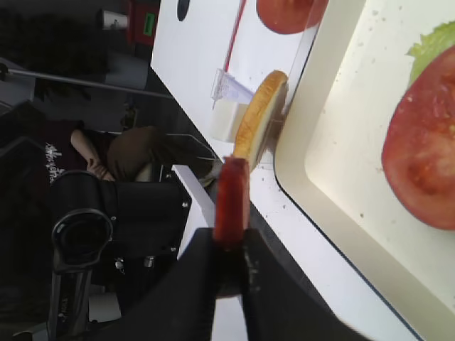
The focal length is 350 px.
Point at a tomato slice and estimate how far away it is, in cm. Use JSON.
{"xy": [286, 17], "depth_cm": 25.9}
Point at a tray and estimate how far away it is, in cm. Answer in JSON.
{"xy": [352, 85], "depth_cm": 24.7}
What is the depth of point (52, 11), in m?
2.880
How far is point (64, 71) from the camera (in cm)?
300.8
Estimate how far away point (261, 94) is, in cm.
24.3
